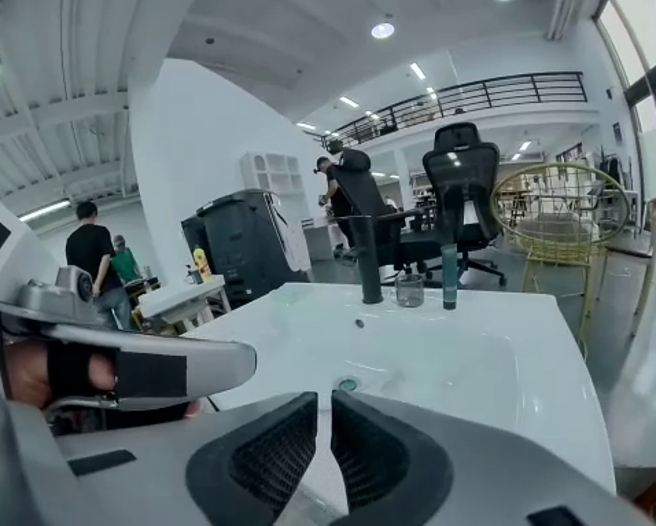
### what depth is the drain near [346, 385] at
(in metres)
Close to 0.37 meters.

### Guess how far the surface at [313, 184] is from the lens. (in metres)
Approximately 3.72 meters.

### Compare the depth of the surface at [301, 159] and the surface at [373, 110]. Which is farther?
The surface at [373, 110] is farther.

